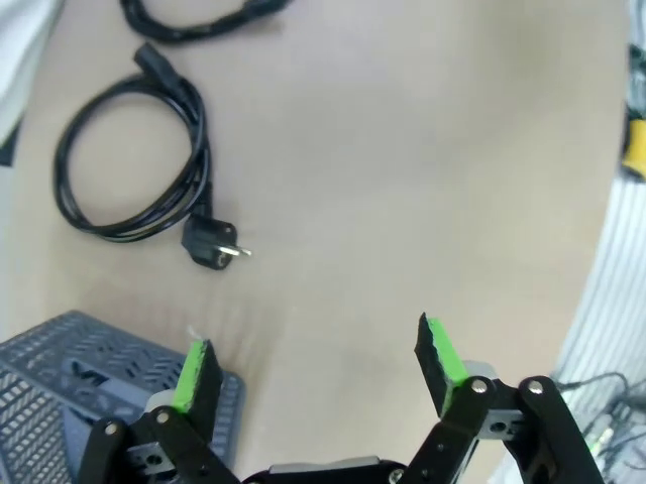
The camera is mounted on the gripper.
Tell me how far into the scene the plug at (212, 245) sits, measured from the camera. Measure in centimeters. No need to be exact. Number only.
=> 26
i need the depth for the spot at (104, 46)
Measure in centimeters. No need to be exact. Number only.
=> 26
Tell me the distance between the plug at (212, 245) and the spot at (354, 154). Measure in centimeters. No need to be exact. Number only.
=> 13
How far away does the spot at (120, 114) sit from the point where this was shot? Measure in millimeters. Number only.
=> 269
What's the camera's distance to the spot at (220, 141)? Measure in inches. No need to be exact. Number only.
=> 11
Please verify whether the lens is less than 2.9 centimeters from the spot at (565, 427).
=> No
